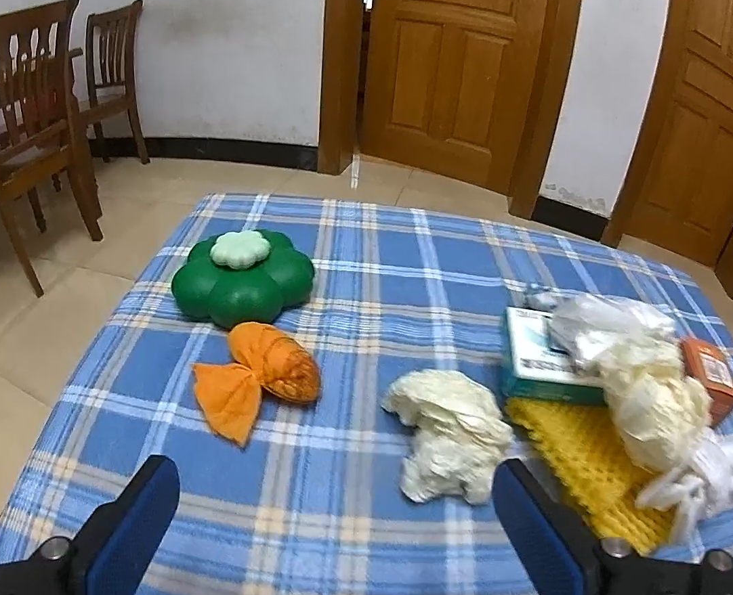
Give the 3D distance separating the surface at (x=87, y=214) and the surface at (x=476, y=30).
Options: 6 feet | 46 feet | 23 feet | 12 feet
6 feet

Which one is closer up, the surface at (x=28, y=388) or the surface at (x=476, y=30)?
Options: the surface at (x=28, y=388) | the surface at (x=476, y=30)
the surface at (x=28, y=388)

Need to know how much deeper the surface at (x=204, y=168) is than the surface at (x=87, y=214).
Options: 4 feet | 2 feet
2 feet

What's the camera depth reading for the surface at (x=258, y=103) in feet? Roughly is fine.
6 feet

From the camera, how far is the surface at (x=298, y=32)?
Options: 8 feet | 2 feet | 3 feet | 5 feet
5 feet

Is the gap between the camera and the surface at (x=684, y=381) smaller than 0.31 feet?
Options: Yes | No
No

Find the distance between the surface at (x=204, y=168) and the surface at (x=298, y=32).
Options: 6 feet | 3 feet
3 feet

